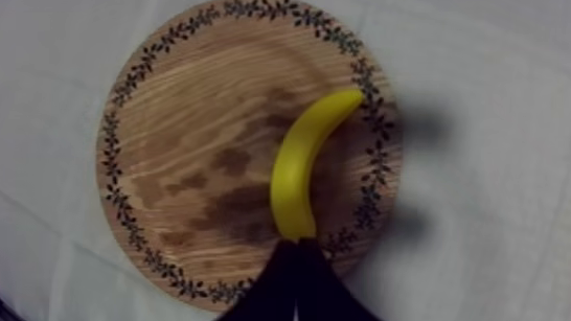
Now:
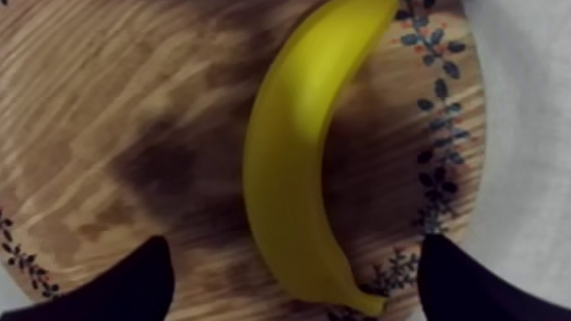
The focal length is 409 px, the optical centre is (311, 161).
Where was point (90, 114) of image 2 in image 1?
[199, 124]
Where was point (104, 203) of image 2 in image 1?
[189, 173]
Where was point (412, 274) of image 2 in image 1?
[349, 244]
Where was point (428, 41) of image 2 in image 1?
[375, 120]
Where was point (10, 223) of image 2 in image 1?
[121, 173]
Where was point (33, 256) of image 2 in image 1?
[127, 196]
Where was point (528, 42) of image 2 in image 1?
[435, 130]
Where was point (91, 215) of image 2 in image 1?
[178, 179]
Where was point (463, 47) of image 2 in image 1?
[393, 125]
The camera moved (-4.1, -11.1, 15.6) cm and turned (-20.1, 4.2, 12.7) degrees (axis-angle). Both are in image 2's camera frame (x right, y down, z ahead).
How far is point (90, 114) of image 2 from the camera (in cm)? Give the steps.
In image 1: (199, 124)
Lens distortion: too large to triangulate
Depth ≈ 18.6 cm
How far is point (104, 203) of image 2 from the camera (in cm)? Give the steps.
In image 1: (189, 173)
Lens distortion: too large to triangulate
Depth ≈ 19.9 cm
